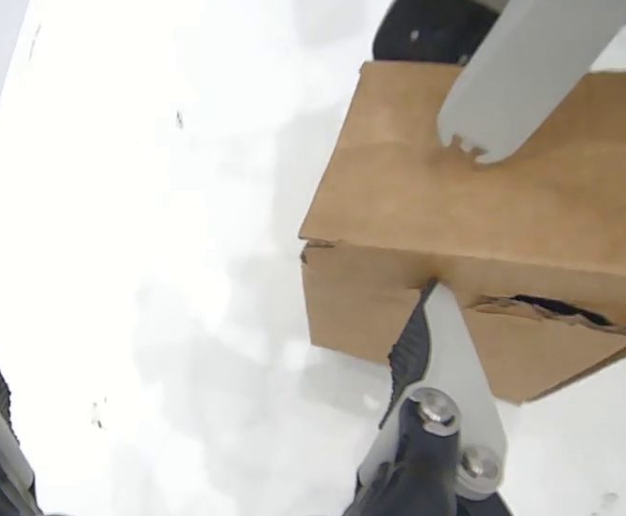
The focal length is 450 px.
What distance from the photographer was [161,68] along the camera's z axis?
0.269 meters

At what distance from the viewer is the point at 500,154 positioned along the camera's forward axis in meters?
0.127

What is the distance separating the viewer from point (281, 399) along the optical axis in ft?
0.696

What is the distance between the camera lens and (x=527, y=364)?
0.148 meters

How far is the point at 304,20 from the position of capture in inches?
10.46

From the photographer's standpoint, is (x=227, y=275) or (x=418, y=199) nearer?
(x=418, y=199)

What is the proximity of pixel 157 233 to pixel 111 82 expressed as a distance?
0.114 meters

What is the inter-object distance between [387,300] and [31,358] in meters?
0.204

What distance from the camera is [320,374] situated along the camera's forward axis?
0.214 m

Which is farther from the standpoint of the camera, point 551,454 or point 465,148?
point 551,454

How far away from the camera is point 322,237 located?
0.410 ft

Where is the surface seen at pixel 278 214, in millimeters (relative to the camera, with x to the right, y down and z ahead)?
(-17, -22, 236)

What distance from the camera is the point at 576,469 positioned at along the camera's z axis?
0.647ft

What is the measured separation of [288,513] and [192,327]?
9.5 centimetres

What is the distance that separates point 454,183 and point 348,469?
0.438ft

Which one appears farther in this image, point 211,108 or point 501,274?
point 211,108

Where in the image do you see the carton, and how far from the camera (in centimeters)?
(502, 235), 11.7 centimeters

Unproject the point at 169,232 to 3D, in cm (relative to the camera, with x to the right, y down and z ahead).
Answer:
(-7.7, -1.4, 24.0)
